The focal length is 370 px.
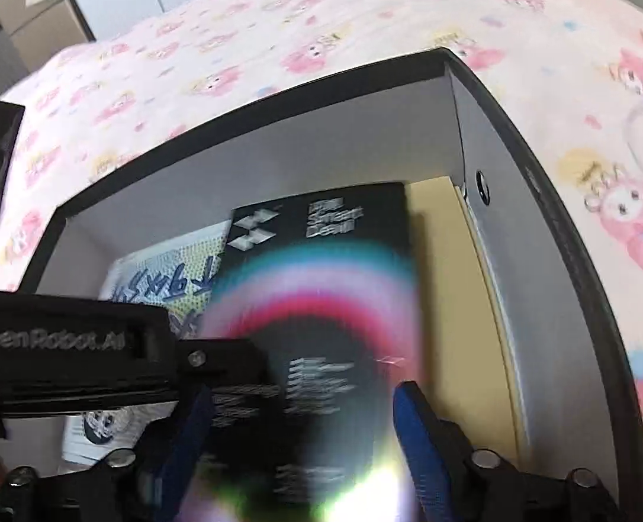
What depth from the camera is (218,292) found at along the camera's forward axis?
18.0 cm

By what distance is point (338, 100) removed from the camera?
183 millimetres

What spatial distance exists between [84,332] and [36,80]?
3.718ft

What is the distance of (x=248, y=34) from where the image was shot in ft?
1.82

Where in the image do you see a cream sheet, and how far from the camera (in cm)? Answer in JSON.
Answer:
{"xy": [450, 266], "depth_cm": 18.0}

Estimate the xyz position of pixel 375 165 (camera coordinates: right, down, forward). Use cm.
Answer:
(3.2, -5.8, 21.3)

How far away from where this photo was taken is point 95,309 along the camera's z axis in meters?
0.09

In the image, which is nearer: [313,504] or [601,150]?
[313,504]

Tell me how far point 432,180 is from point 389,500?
18.0 cm

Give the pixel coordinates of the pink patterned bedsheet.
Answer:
(603, 94)

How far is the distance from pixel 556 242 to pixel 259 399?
4.80 inches

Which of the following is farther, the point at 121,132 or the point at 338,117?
the point at 121,132

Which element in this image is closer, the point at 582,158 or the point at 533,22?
the point at 582,158

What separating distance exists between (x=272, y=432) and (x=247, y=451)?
0.043 feet

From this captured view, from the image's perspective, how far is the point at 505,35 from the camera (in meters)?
0.29

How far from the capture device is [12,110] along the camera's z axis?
7.7 cm

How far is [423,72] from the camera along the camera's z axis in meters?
0.17

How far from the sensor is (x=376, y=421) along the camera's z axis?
0.12m

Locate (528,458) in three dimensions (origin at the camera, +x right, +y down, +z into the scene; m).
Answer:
(0.087, 0.079, 0.116)
